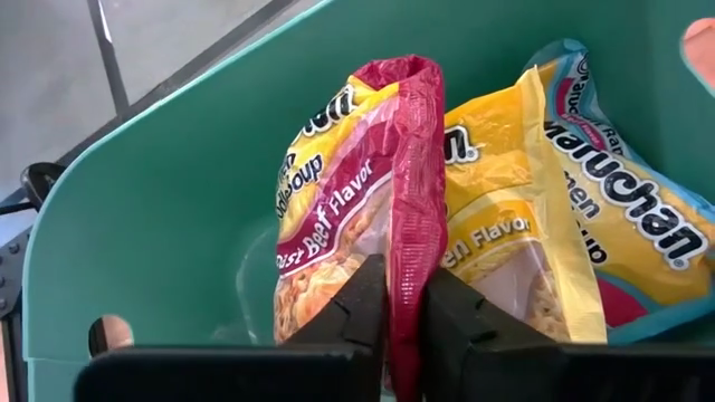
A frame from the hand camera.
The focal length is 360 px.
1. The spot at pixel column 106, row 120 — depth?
161.3cm
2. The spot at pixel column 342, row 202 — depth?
11.0cm
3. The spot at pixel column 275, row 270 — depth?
23.8cm
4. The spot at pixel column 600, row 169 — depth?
14.4cm
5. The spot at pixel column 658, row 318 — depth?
14.8cm
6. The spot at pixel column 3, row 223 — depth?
30.0cm
